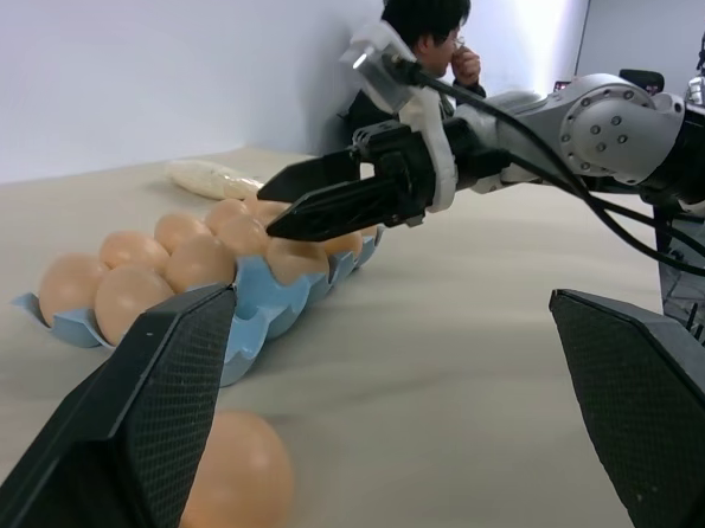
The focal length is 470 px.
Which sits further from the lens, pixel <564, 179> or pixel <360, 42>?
pixel <564, 179>
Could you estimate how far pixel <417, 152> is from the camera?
~272 millimetres
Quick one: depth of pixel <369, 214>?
~274 millimetres
